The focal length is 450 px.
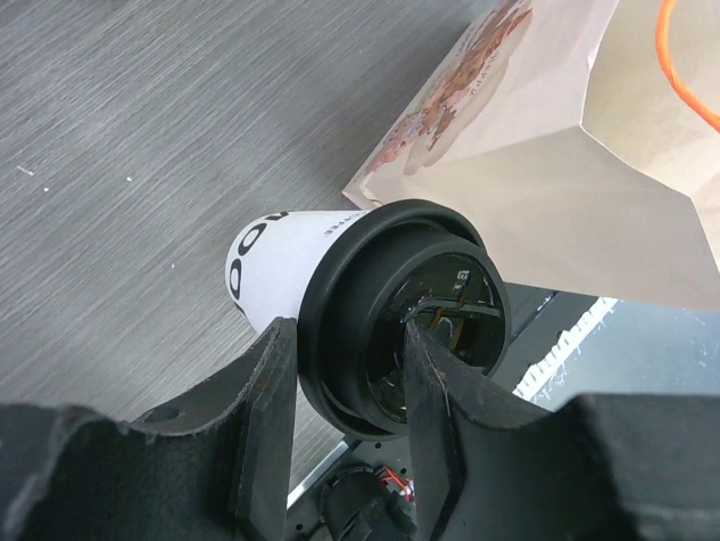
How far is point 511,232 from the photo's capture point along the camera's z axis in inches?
9.98

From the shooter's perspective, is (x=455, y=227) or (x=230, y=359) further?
(x=230, y=359)

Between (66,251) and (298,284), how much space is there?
26.9 cm

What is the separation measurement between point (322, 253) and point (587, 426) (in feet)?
0.383

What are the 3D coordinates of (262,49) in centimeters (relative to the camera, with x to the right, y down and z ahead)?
(-8.0, -18.0, 36.3)

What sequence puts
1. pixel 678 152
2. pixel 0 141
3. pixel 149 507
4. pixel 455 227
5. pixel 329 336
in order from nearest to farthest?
1. pixel 149 507
2. pixel 329 336
3. pixel 455 227
4. pixel 678 152
5. pixel 0 141

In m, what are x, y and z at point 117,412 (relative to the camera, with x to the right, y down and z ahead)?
(-0.193, 0.113, 0.351)

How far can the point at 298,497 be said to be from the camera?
40.7 cm

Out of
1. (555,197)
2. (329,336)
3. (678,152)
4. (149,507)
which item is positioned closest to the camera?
(149,507)

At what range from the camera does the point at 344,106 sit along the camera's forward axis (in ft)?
1.274

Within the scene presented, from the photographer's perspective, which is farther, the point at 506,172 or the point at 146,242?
the point at 146,242

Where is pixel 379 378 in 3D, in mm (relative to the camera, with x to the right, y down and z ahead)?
(6, 34, 142)

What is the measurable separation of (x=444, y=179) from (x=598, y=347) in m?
0.372

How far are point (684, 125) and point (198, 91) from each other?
1.117 feet

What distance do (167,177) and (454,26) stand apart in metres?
0.292

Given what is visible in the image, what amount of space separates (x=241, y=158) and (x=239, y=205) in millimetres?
38

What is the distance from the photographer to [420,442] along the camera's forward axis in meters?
0.102

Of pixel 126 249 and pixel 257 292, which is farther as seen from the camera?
pixel 126 249

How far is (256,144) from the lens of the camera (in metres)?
0.368

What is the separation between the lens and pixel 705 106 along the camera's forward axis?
0.868 feet

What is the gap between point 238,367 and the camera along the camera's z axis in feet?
0.326

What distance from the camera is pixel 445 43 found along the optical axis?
41.4cm

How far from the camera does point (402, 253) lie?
0.137 metres
